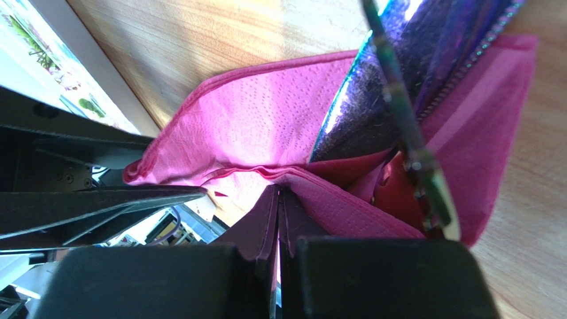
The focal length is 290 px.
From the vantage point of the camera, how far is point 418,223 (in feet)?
0.264

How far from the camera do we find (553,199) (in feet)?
0.190

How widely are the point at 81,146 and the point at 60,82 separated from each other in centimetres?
26.3

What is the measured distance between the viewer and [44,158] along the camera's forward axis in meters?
0.155

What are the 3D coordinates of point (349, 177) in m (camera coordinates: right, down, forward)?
(0.023, 0.006, 0.096)

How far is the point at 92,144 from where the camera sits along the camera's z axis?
148mm

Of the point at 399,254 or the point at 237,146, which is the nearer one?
the point at 399,254

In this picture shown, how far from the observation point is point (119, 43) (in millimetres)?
155

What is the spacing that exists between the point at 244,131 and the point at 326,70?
0.192ft

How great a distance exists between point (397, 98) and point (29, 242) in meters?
0.175

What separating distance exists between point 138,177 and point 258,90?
99mm

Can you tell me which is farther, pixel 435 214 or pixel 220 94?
pixel 220 94

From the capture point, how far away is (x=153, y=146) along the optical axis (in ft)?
0.489

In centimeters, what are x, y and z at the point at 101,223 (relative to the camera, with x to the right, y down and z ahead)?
(-10.1, 3.7, 16.0)

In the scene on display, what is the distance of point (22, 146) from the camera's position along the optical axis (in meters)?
0.141

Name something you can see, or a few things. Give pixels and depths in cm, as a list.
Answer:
- napkin (266, 126): 11.0 cm
- utensils (373, 99): 6.9 cm

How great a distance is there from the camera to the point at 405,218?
0.273 ft

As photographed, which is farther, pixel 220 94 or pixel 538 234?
pixel 220 94
